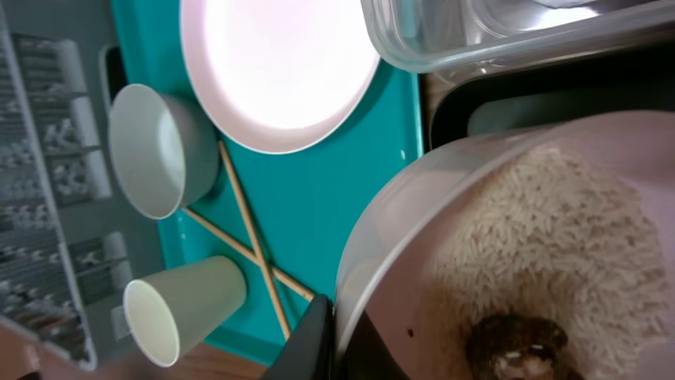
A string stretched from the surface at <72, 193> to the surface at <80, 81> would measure eleven centimetres.
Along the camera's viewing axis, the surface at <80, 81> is thirty-three centimetres out.
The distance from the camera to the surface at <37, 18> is thirty centimetres.
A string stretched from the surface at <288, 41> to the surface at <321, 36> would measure three centimetres.
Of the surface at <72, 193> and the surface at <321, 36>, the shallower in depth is the surface at <321, 36>.
